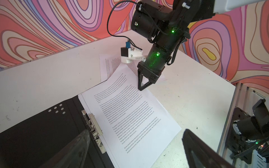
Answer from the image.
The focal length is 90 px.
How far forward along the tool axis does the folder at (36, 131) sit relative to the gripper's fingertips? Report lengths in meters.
About 0.120 meters, forward only.
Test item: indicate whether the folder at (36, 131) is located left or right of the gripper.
The folder at (36, 131)? left.
